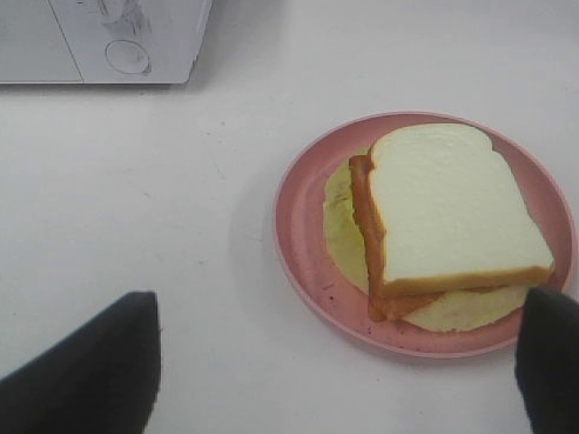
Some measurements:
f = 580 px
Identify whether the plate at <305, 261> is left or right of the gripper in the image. left
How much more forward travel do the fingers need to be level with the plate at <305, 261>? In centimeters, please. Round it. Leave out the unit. 26
